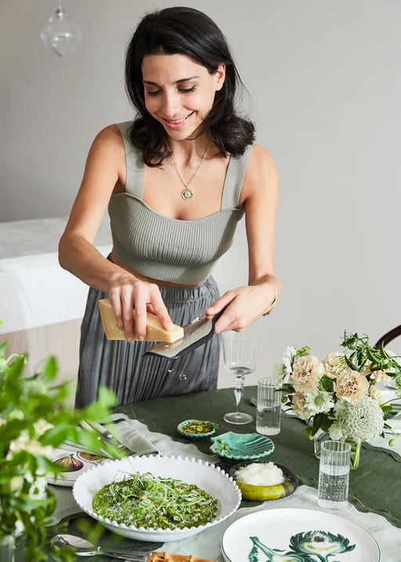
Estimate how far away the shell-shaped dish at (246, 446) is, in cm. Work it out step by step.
Edge pixels: (210, 445), (274, 449)
Physical span ≈ 13.7 cm
Span in pixels = √((274 − 210)² + (449 − 445)²) = 64 px
Focal length ≈ 730 px
Depth = focal length × physical span ÷ span in pixels = 730 × 13.7 ÷ 64 = 156.3 cm
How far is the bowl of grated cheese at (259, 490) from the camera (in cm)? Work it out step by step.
Edge pixels: (237, 484), (296, 478)
Physical span ≈ 11.4 cm
Span in pixels = √((296 − 237)² + (484 − 478)²) = 59 px
Depth = focal length × physical span ÷ span in pixels = 730 × 11.4 ÷ 59 = 141.1 cm
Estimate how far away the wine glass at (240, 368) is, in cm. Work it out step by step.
Edge pixels: (240, 332), (240, 425)
Physical span ≈ 22.3 cm
Span in pixels = 425 − 332 = 93 px
Depth = focal length × physical span ÷ span in pixels = 730 × 22.3 ÷ 93 = 175.0 cm
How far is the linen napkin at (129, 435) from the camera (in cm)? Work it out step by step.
Edge pixels: (112, 414), (149, 455)
Physical span ≈ 11.6 cm
Span in pixels = √((149 − 112)² + (455 − 414)²) = 55 px
Depth = focal length × physical span ÷ span in pixels = 730 × 11.6 ÷ 55 = 154.0 cm
